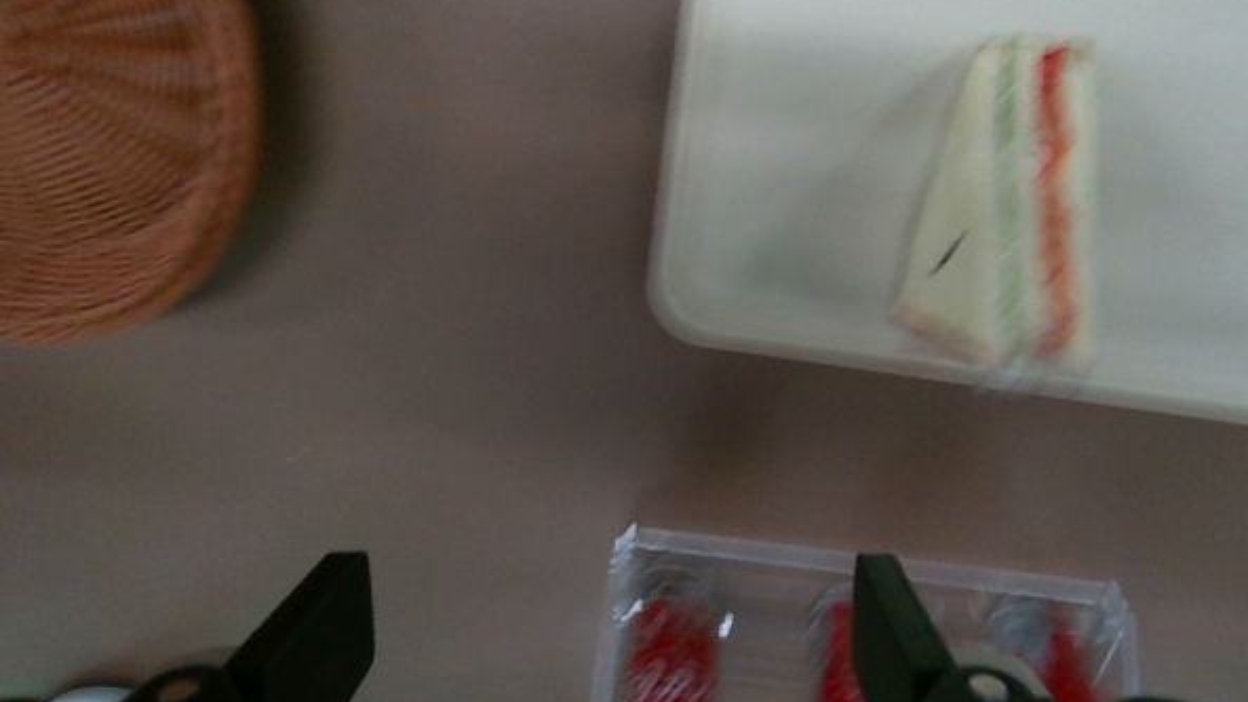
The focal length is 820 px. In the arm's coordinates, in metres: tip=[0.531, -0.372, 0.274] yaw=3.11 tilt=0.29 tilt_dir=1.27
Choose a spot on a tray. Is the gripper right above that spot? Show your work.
Tray: at (823, 60)
Where the gripper would land: (692, 174)
Offset right in the image ≈ 0.060 m
Offset up in the image ≈ 0.055 m
Image right, in the arm's axes = (cos(yaw), sin(yaw)) = (cos(3.11), sin(3.11)) = (-1.000, 0.032)
Image up, in the arm's axes = (-sin(yaw), cos(yaw)) = (-0.032, -1.000)
Move = offset right × image right + offset up × image up = 0.060 × (-1.000, 0.032) + 0.055 × (-0.032, -1.000) = (-0.062, -0.053) m
Goal = tip + move = (0.531, -0.372) + (-0.062, -0.053) = (0.469, -0.425) m
Distance to move = √((-0.062)² + (-0.053)²) = 0.082 m
Lined up (within 0.02 m)? 0.082 ≥ 0.02, so no
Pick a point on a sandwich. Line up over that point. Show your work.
Sandwich: at (1008, 230)
Where the gripper would land: (692, 174)
Offset right in the image ≈ 0.128 m
Offset up in the image ≈ 0.004 m
Image right, in the arm's axes = (cos(yaw), sin(yaw)) = (cos(3.11), sin(3.11)) = (-1.000, 0.032)
Image up, in the arm's axes = (-sin(yaw), cos(yaw)) = (-0.032, -1.000)
Move = offset right × image right + offset up × image up = 0.128 × (-1.000, 0.032) + 0.004 × (-0.032, -1.000) = (-0.128, 0.000) m
Goal = tip + move = (0.531, -0.372) + (-0.128, 0.000) = (0.403, -0.372) m
Distance to move = √((-0.128)² + 0.000²) = 0.128 m
Lined up before the move (within 0.02 m)? 0.128 ≥ 0.02, so no
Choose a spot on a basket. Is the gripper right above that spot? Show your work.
Basket: at (106, 100)
Where the gripper would land: (692, 174)
Offset right in the image ≈ -0.287 m
Offset up in the image ≈ 0.038 m
Image right, in the arm's axes = (cos(yaw), sin(yaw)) = (cos(3.11), sin(3.11)) = (-1.000, 0.032)
Image up, in the arm's axes = (-sin(yaw), cos(yaw)) = (-0.032, -1.000)
Move = offset right × image right + offset up × image up = -0.287 × (-1.000, 0.032) + 0.038 × (-0.032, -1.000) = (0.286, -0.047) m
Goal = tip + move = (0.531, -0.372) + (0.286, -0.047) = (0.817, -0.419) m
Distance to move = √(0.286² + (-0.047)²) = 0.290 m
Lined up (within 0.02 m)? 0.290 ≥ 0.02, so no
